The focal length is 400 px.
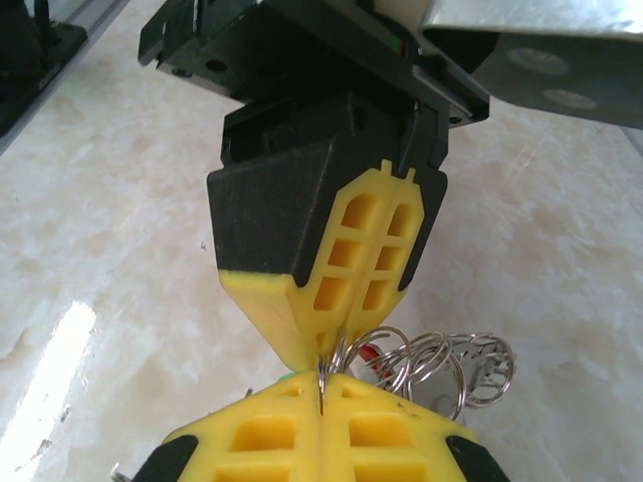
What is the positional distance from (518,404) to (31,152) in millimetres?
428

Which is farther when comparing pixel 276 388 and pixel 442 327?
pixel 442 327

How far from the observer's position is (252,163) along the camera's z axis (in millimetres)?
111

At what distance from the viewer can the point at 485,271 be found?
1.124 ft

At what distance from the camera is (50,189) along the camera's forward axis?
0.308 meters

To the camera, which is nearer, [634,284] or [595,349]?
[595,349]

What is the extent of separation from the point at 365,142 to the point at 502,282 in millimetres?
286

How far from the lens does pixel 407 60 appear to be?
0.104 meters

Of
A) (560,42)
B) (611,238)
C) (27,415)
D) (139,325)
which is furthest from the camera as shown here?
(611,238)

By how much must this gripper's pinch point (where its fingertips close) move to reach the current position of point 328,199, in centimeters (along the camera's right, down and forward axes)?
(0.1, -4.6, 0.1)

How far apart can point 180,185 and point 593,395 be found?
1.186 feet

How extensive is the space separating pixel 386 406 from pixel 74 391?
0.222 metres

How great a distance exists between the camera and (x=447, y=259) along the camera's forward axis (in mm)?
343

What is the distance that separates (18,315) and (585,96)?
0.995ft

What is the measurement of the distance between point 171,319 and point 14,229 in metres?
0.136

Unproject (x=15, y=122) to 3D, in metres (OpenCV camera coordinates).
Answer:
(-0.271, -0.109, 0.346)

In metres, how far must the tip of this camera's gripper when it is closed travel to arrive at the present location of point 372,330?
0.036

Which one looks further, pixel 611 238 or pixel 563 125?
pixel 563 125

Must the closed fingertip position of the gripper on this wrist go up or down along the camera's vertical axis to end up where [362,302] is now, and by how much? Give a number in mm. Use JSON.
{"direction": "up", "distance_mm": 18}

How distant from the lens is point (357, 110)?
99 millimetres

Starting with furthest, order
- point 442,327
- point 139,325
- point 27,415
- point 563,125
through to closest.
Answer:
point 563,125, point 442,327, point 139,325, point 27,415

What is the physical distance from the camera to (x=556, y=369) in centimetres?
29.5

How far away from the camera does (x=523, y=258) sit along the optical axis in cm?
36.2

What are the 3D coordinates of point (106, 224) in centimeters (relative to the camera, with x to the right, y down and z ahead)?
(-16.3, -1.6, 29.8)

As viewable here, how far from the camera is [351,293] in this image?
0.365 ft

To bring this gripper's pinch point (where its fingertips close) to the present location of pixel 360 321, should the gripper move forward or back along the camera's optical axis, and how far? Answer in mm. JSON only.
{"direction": "forward", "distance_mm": 26}

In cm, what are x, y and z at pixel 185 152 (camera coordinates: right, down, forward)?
(-12.6, -8.6, 36.3)
